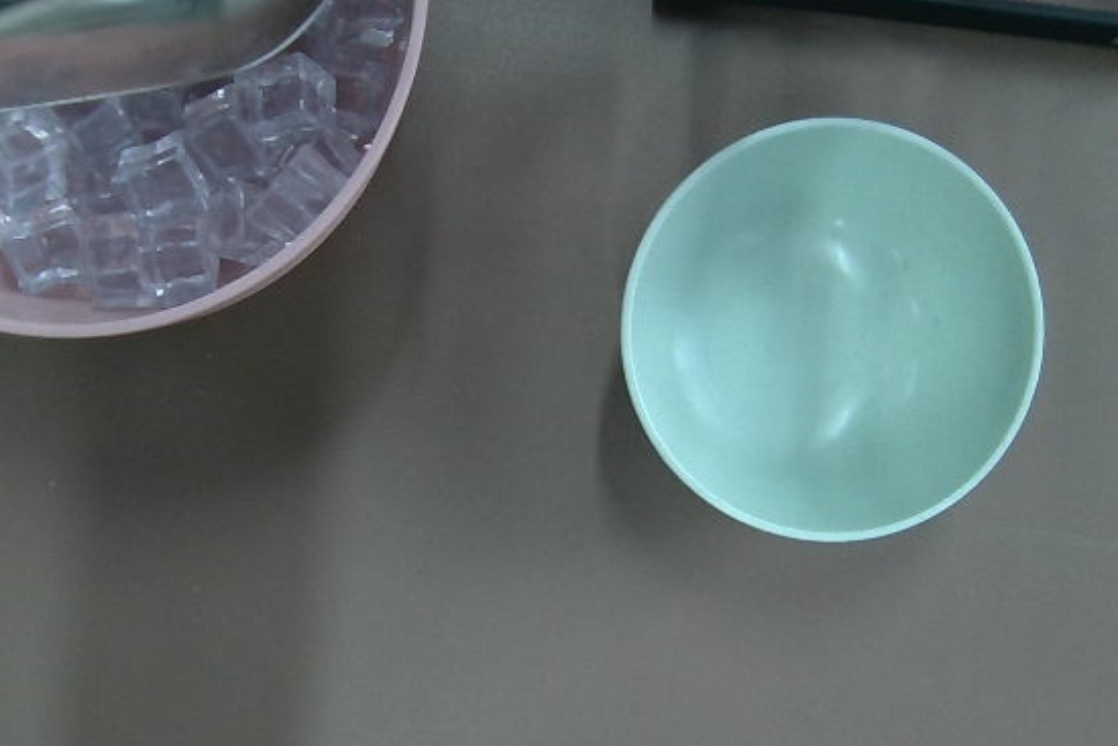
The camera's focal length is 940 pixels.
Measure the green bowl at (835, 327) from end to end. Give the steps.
Actual size ≈ 13.7 cm
Edges: (683, 480), (983, 180)
Size in the image = √((983 - 683)² + (480 - 180)²) = 424 px
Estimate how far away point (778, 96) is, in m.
0.35
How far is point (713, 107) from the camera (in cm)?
35.5
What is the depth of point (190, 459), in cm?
35.5
